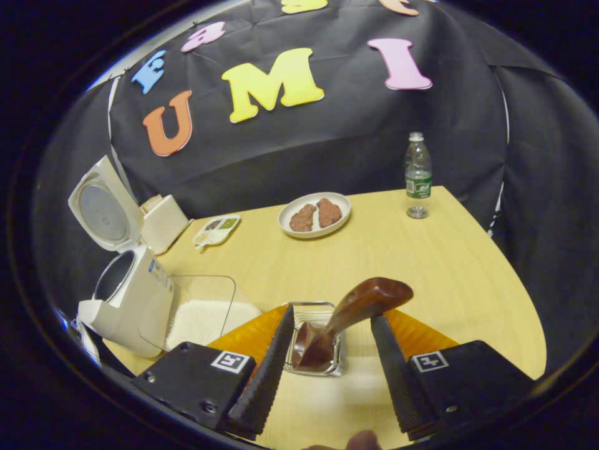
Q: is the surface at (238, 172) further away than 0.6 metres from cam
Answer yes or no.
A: yes
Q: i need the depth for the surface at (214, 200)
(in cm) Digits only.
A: 83.5
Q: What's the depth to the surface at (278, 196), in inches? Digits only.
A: 30.8
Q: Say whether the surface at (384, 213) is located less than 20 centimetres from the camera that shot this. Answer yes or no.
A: no
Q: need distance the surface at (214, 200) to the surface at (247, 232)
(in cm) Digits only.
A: 35.2
